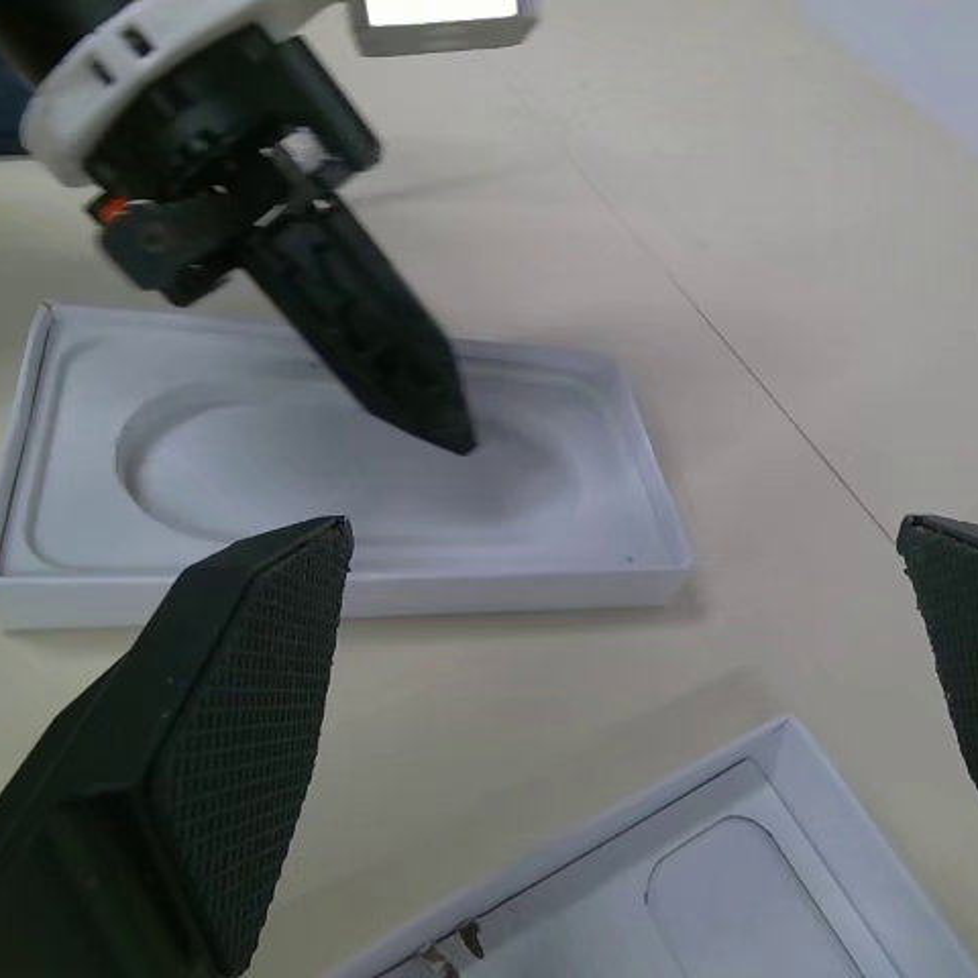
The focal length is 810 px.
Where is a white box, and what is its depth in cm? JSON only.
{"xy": [174, 437], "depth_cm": 22.8}
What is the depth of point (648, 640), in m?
0.233
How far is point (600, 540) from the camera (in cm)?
25.0
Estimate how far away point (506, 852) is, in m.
0.183
